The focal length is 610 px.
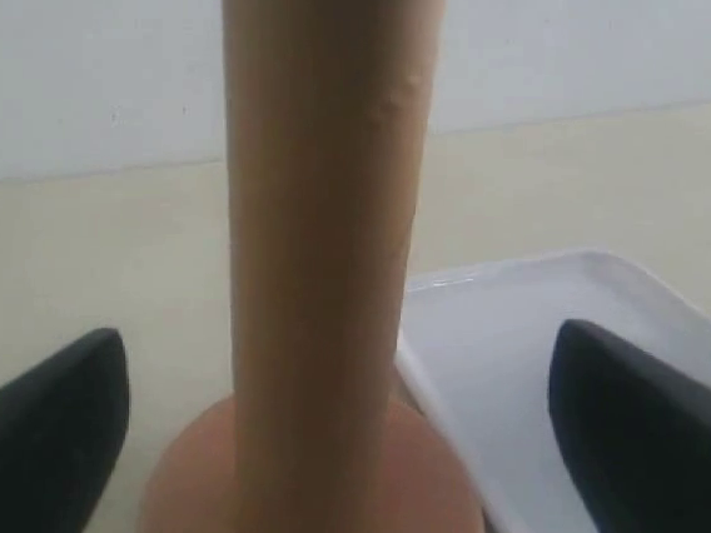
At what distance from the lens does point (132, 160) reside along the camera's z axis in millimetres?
499

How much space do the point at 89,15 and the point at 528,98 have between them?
16.26 inches

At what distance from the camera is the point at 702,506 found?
0.078 metres

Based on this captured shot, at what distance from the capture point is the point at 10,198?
45.5cm

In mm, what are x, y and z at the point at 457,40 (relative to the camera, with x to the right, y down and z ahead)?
(92, -204, 550)

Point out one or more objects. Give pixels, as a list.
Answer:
- tube (324, 248)

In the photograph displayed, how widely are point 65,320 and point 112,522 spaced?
0.137 m

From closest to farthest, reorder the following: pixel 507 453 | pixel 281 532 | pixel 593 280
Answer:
pixel 281 532 < pixel 507 453 < pixel 593 280

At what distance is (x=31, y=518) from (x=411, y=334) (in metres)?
0.276

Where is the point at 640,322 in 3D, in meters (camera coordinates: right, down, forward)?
(0.170, 0.033, 0.377)

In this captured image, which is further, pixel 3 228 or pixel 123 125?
pixel 123 125

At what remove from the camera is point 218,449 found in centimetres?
25.2

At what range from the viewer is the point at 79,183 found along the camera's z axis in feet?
1.579

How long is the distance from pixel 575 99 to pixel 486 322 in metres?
0.381

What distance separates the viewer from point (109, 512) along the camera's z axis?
0.254m

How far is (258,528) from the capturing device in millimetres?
223

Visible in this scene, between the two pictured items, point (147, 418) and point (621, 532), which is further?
point (147, 418)

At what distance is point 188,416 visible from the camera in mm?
297
